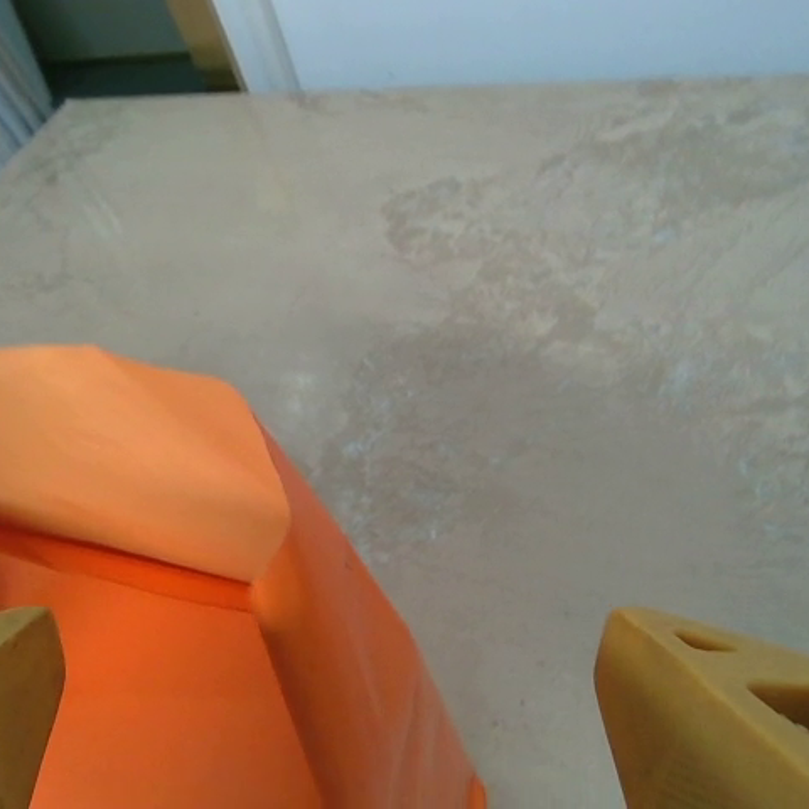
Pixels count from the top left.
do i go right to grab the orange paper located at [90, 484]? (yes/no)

No.

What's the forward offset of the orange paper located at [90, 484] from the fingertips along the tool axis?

Roughly 53 mm.

